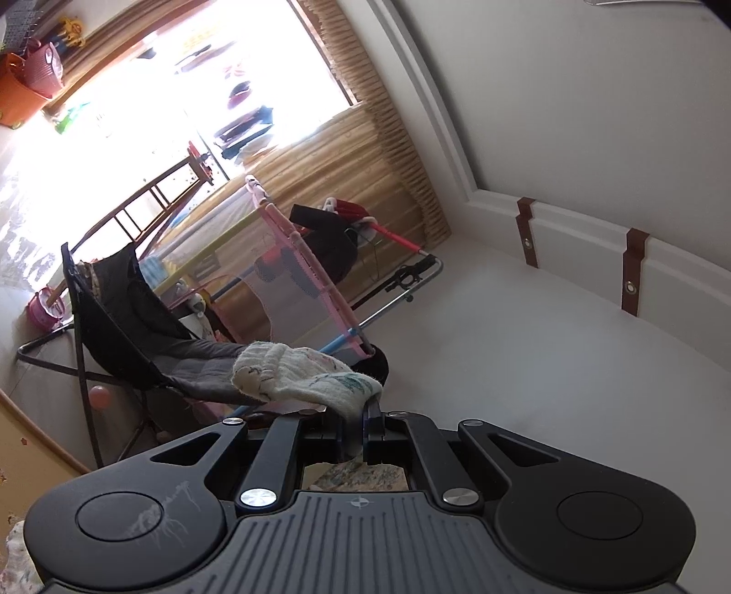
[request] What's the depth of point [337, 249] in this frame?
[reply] 2.03 metres.
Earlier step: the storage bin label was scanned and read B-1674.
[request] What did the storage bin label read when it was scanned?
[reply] B-1674
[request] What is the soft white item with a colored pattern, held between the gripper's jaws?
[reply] A piece of cloth
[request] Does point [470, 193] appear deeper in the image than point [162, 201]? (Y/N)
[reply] Y.
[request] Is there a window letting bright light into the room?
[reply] Yes, bright light is coming in through a window.
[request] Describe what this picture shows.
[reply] A gripper holds a pale patterned cloth in a tilted view of a cluttered room with a dark fabric chair, a pink-framed mesh playpen and a bright window.
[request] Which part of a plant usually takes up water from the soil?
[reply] The roots
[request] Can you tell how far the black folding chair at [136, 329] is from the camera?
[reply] 1.06 metres.
